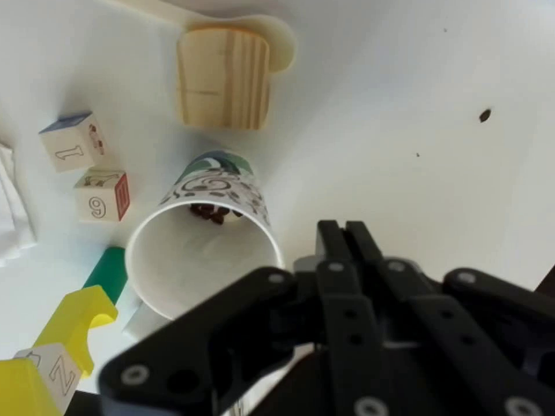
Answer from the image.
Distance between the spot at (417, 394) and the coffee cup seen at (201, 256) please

234 millimeters

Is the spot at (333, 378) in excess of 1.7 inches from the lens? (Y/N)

Y

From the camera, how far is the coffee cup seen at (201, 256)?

302 millimeters

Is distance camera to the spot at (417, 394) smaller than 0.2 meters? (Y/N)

Y

